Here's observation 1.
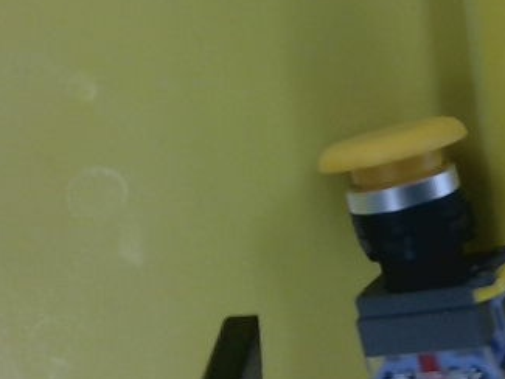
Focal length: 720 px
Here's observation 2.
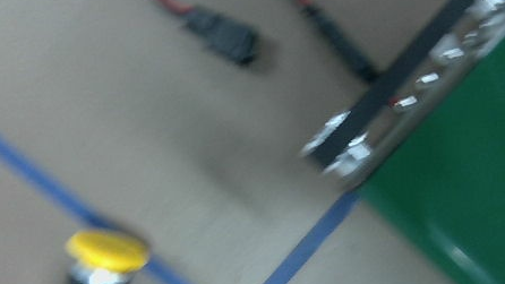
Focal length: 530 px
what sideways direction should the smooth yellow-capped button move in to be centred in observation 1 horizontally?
left

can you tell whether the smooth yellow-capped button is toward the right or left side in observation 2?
left

